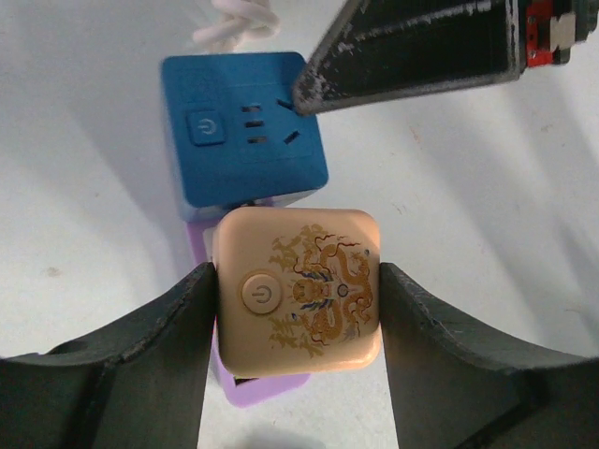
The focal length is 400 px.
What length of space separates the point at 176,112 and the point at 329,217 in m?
0.071

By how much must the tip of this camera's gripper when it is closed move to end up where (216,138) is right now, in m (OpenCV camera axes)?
(-0.032, -0.051, 0.004)

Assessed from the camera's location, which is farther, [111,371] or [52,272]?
[52,272]

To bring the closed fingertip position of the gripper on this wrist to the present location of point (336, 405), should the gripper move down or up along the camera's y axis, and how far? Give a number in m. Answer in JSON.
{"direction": "down", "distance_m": 0.097}

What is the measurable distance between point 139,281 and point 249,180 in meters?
0.111

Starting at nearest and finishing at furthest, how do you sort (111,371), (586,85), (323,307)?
(111,371), (323,307), (586,85)

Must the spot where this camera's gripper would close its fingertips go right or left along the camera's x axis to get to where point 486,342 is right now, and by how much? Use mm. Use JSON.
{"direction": "right", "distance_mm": 35}

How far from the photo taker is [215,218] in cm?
18.6

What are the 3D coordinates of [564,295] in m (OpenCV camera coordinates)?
(0.211, 0.056, 0.313)

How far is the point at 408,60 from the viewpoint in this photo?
139 millimetres

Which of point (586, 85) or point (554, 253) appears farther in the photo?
point (586, 85)

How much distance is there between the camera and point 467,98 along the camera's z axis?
0.301 meters

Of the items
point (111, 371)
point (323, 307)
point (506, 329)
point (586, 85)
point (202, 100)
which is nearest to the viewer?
point (111, 371)

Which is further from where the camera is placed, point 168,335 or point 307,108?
point 307,108

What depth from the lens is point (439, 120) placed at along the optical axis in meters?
0.292

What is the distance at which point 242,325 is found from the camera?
12.8 cm

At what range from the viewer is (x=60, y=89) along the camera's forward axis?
0.736ft

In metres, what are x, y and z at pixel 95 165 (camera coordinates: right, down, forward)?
(-0.114, -0.033, 0.226)

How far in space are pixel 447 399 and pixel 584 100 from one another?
0.367m

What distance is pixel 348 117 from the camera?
0.892 ft

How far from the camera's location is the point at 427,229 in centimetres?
28.2

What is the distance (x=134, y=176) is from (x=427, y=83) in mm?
168

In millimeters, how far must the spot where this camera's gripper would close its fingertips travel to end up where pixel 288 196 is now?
35

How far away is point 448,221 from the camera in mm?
288

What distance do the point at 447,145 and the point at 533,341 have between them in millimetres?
163

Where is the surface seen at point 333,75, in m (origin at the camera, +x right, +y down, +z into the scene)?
(0.013, -0.056, 0.151)

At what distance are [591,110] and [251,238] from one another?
352 millimetres
